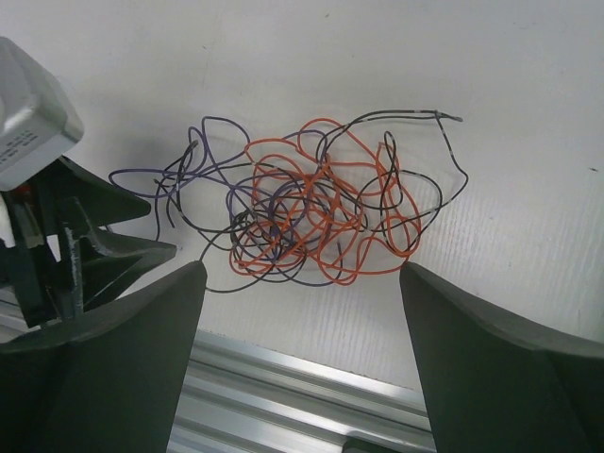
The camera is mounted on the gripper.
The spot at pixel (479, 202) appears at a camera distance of 26.8 cm.
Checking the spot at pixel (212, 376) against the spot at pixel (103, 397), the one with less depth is the spot at pixel (103, 397).
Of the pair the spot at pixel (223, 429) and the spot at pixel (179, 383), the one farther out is the spot at pixel (223, 429).
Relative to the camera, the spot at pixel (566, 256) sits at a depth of 25.9 cm.
